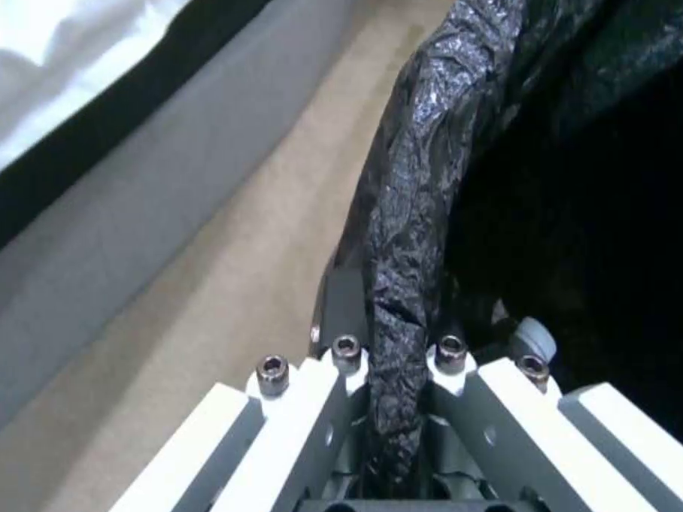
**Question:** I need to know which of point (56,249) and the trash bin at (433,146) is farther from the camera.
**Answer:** point (56,249)

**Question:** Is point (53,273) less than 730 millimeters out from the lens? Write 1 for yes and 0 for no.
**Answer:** 1

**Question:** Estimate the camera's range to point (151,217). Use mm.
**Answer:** 539 millimeters

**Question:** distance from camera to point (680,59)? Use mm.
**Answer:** 142 millimeters

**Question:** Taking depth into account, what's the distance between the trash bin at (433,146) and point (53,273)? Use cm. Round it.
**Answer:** 50 centimeters

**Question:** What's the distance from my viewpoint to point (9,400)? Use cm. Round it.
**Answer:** 45 centimeters

